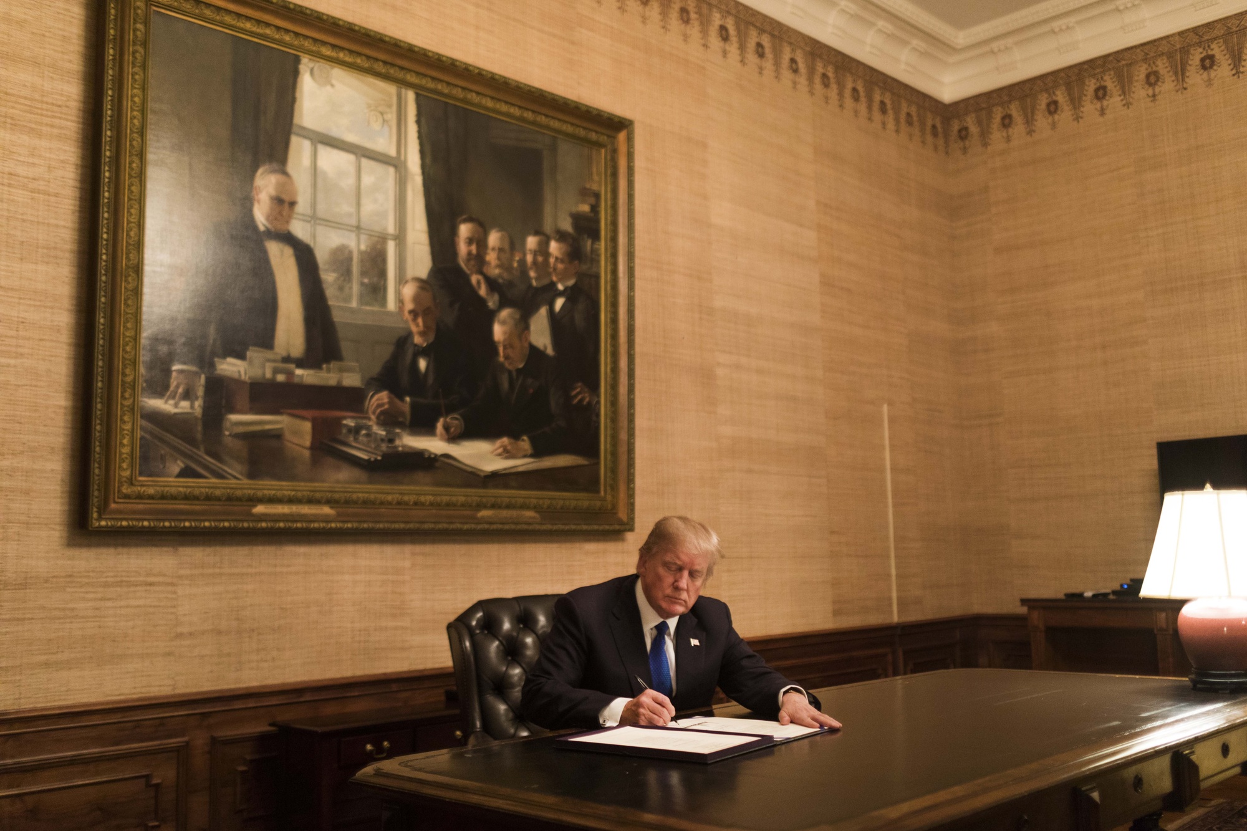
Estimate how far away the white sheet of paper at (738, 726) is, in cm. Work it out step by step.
Opposite edges: (669, 725), (826, 728)
True size ≈ 36.9 cm
Size in the image = √((826 − 669)² + (728 − 725)²) = 157 px
Focal length ≈ 1090 px
Distance from the camera = focal length × true size / size in the image = 1090 × 36.9 / 157 = 256.2 cm
